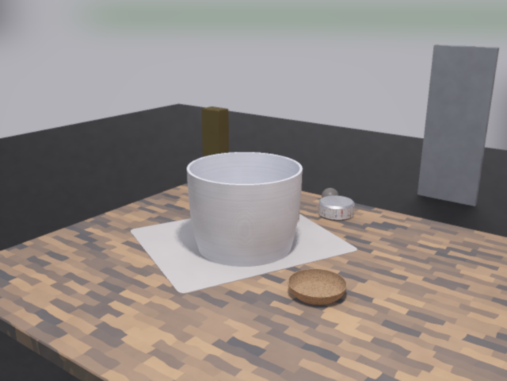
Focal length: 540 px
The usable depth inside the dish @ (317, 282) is 19mm.
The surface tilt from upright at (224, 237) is 7 degrees.
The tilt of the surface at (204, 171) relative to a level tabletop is 89 degrees.
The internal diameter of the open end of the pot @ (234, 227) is 219mm.
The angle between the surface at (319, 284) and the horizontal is 2 degrees.
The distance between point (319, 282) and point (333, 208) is 310mm.
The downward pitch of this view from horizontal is 19 degrees.
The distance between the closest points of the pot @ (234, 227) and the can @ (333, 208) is 136mm.
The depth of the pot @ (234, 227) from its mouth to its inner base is 165mm.
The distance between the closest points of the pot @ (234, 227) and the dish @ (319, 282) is 79mm.
